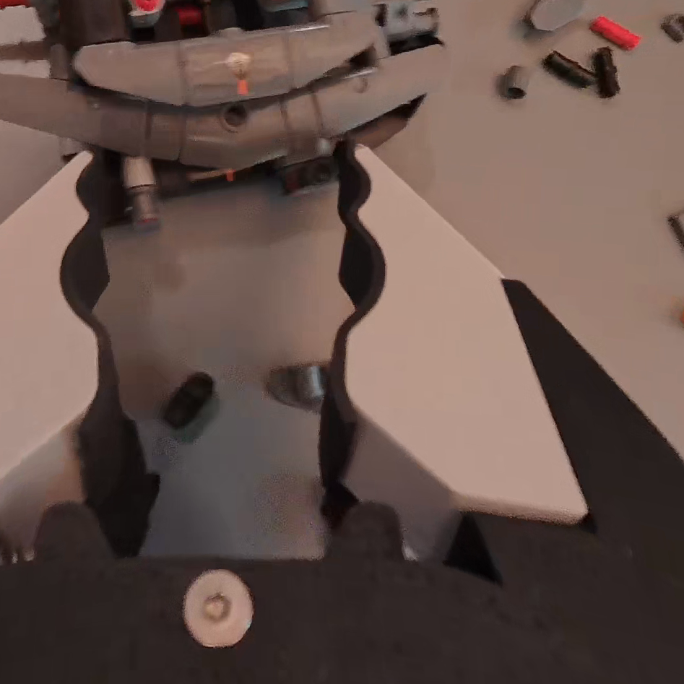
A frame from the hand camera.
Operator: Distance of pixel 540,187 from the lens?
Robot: 191 millimetres
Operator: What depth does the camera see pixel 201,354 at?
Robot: 158 millimetres
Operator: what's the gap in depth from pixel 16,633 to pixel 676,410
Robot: 151 millimetres
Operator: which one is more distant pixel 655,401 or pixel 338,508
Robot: pixel 655,401
